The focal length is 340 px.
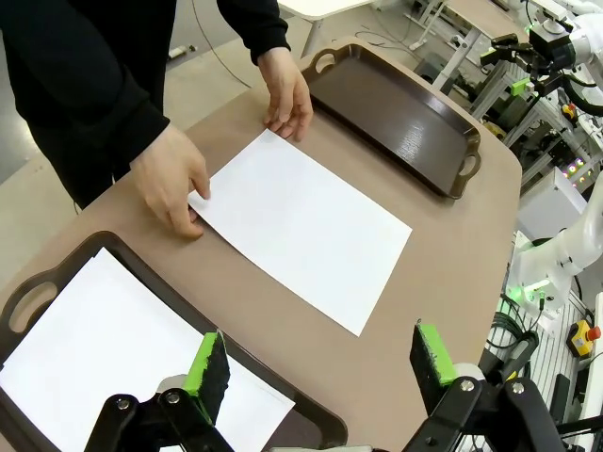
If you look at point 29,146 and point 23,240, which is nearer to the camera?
point 23,240

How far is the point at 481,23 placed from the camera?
4.921 ft

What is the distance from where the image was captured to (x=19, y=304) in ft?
1.025

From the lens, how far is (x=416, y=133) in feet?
2.203

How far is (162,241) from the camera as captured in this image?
0.417 metres

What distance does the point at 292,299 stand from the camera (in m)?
0.435

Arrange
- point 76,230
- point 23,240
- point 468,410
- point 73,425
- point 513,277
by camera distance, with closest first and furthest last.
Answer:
point 468,410 < point 73,425 < point 76,230 < point 513,277 < point 23,240

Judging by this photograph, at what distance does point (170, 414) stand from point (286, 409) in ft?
1.036

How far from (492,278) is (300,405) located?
42.4 centimetres

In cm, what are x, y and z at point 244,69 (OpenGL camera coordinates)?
(-38.4, 108.8, -195.1)

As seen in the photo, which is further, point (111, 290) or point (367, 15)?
point (367, 15)

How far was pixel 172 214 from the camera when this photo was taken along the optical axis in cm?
38.5

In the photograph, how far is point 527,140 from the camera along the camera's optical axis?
6.731 ft

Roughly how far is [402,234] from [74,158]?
620 millimetres

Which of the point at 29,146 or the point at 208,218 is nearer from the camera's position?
the point at 208,218

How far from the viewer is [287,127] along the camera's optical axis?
21.80 inches

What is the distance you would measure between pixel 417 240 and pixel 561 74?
0.407 m

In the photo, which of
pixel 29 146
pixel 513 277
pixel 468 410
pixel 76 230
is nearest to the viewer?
pixel 468 410

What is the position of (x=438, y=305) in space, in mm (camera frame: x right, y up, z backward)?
(210, -102, -500)

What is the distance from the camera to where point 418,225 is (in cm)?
56.0

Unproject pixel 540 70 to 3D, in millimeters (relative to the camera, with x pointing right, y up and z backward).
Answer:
(398, 288, -424)

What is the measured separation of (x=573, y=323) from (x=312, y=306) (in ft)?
3.102

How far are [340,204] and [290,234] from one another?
4.00 inches
